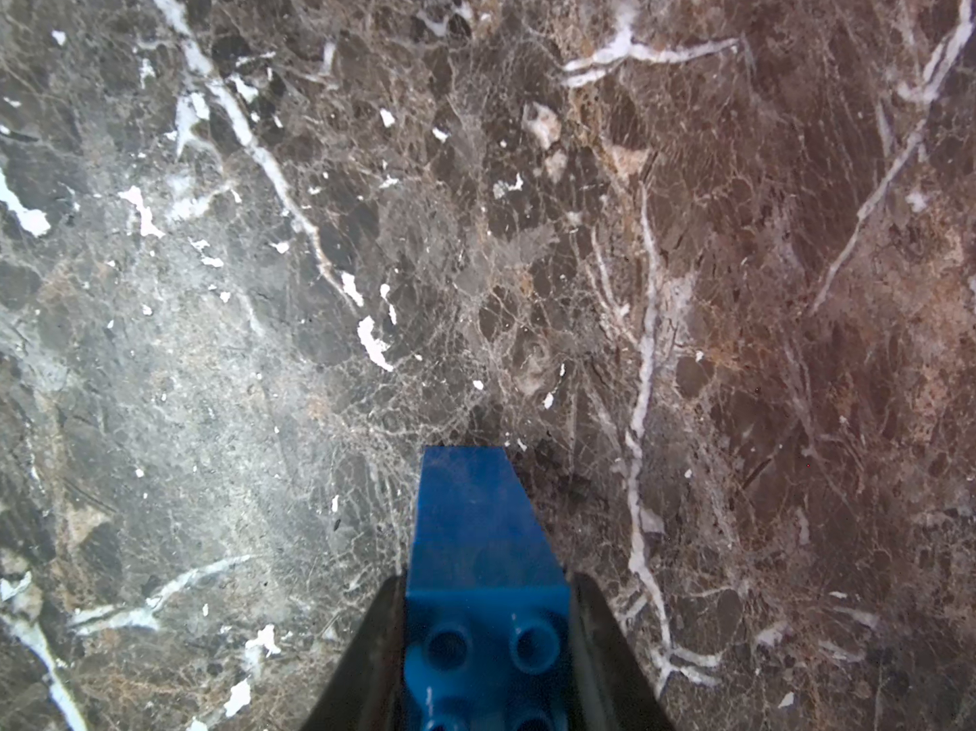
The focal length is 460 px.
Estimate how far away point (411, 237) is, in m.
0.174
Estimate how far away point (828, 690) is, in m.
0.204
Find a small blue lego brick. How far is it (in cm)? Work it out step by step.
Position in the image: (489, 665)
Opposite edges: (406, 588), (569, 588)
Apparent size = 569 − 406 = 163 px
Real size ≈ 3.1 cm
Depth = focal length × real size ÷ apparent size = 460 × 3.1 ÷ 163 = 8.7 cm
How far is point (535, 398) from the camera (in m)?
0.182
